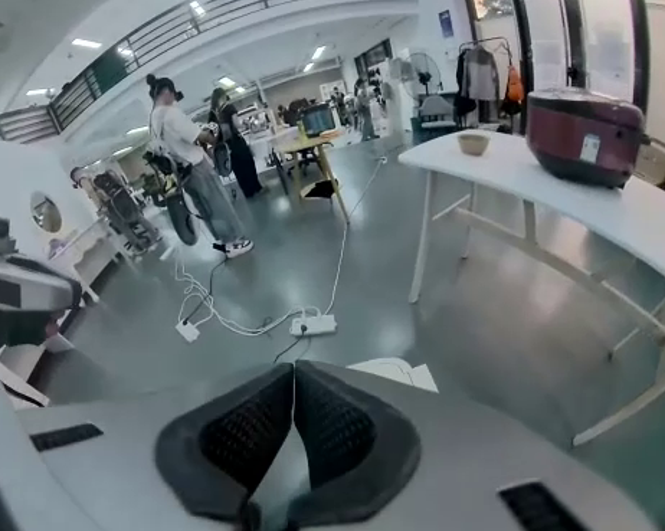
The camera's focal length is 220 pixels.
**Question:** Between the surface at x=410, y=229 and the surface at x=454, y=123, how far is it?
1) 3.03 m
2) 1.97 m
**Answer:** 2

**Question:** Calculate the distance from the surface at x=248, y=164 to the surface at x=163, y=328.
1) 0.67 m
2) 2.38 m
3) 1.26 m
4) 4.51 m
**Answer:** 2

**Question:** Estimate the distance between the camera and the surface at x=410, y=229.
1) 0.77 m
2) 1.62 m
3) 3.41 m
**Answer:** 2

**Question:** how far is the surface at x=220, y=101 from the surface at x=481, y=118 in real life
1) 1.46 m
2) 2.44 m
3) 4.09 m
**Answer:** 3

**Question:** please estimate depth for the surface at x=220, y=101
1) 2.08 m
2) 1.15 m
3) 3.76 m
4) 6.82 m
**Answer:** 1

